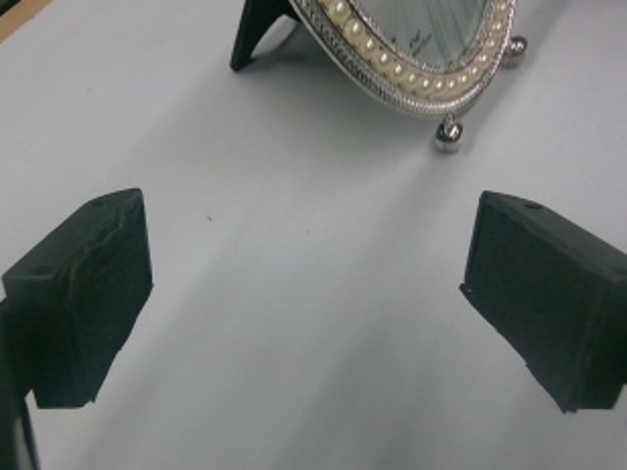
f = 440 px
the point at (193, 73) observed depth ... 25.1 cm
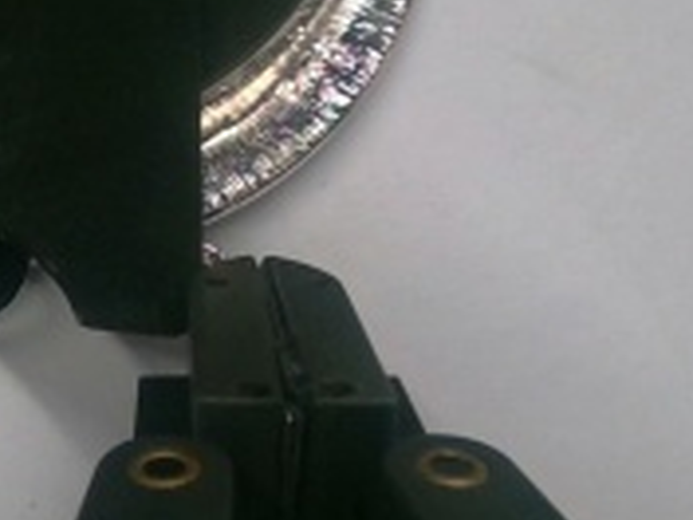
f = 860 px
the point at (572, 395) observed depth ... 12.7 cm
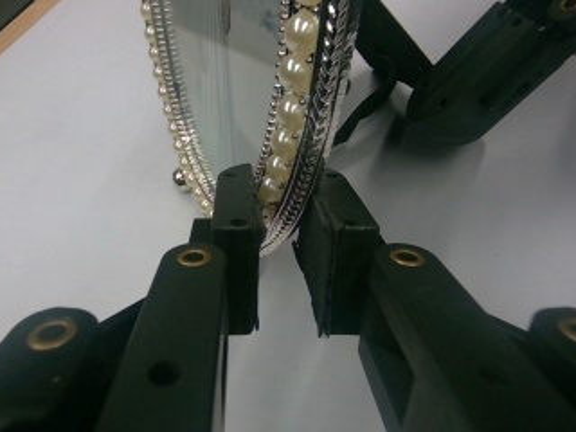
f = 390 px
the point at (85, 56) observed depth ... 28.5 cm
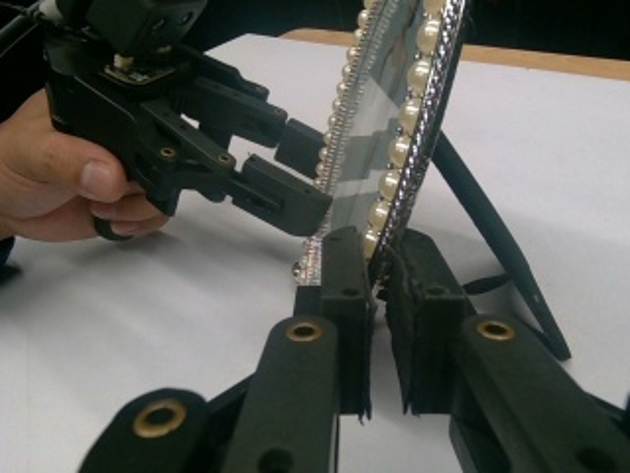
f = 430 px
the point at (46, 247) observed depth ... 30.1 cm
